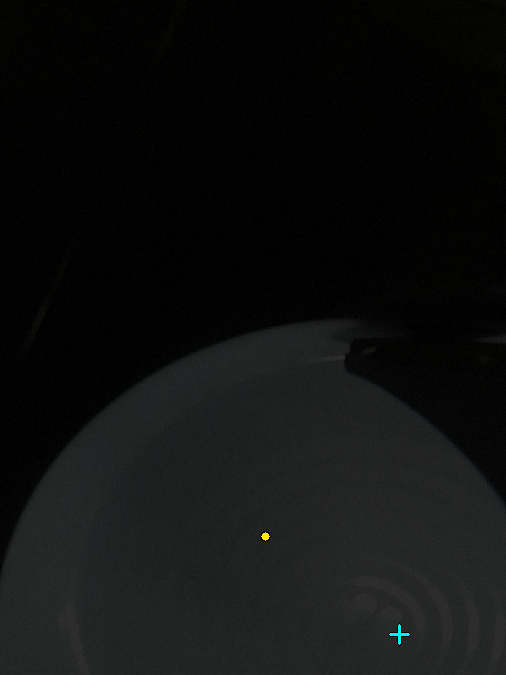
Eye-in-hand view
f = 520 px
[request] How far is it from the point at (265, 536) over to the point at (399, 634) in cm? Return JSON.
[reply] {"estimate_cm": 4.4}
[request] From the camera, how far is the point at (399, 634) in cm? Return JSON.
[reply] {"estimate_cm": 13.7}
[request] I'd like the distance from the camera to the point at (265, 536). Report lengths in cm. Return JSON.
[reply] {"estimate_cm": 13.6}
